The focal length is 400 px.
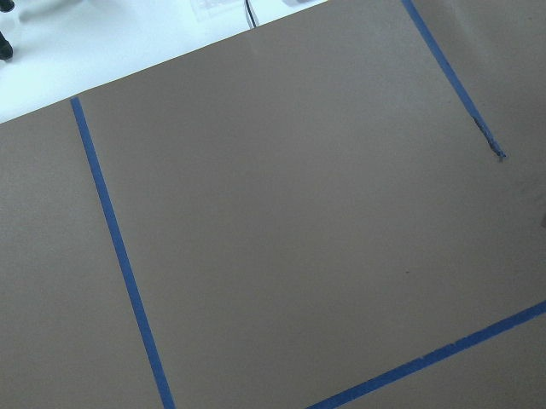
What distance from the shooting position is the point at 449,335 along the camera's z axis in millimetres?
376

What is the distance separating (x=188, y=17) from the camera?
586mm

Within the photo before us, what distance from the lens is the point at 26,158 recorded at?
436 millimetres

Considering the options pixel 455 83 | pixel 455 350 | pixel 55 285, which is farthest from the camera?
pixel 455 83

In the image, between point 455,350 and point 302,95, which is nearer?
point 455,350

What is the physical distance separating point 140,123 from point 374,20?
29.6cm

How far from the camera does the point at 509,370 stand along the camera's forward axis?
366 mm

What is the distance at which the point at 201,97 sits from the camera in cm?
44.8

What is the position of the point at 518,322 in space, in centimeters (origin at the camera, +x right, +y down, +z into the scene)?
(23.3, 11.0, 37.6)

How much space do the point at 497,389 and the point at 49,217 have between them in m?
0.473

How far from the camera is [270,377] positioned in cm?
37.1

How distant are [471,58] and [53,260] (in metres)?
0.504

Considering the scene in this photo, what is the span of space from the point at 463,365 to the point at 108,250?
1.191 feet

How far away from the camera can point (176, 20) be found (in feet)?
1.921

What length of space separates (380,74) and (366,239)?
7.46 inches

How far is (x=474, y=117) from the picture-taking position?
1.414 feet

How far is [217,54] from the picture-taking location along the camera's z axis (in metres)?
0.461

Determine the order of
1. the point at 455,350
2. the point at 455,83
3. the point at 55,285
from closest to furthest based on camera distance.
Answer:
the point at 455,350 → the point at 55,285 → the point at 455,83

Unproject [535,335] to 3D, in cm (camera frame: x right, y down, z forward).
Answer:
(24.7, 12.2, 37.3)

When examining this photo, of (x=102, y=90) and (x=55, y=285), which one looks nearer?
(x=55, y=285)

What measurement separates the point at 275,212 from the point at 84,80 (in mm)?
362

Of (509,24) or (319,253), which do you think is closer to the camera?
(319,253)

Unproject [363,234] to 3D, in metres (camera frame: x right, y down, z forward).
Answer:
(0.091, 0.028, 0.403)
